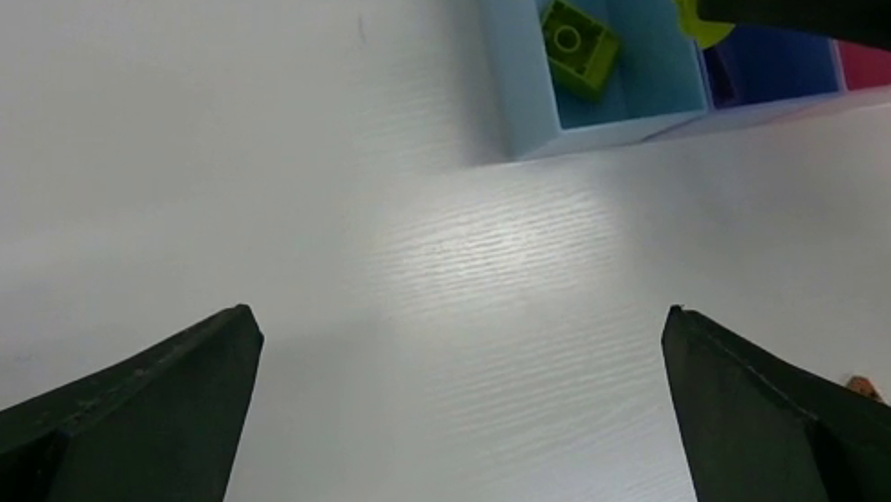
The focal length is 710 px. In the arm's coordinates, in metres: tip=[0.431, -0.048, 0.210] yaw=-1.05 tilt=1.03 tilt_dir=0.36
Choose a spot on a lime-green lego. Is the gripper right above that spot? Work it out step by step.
Lime-green lego: at (582, 46)
Going straight down, the gripper lands at: (373, 331)
Error right in the image ≈ 0.102 m
Error up in the image ≈ 0.144 m
Image right, in the arm's axes = (cos(yaw), sin(yaw)) = (cos(-1.05), sin(-1.05)) = (0.498, -0.867)
Image up, in the arm's axes = (-sin(yaw), cos(yaw)) = (0.867, 0.498)
Move = error right * image right + error up * image up = 0.102 * (0.498, -0.867) + 0.144 * (0.867, 0.498) = (0.176, -0.017) m
Goal = tip + move = (0.431, -0.048) + (0.176, -0.017) = (0.607, -0.065) m
Length of the move = sqrt(0.176^2 + (-0.017)^2) = 0.177 m
Lined up (within 0.02 m)? 0.177 >= 0.02, so no
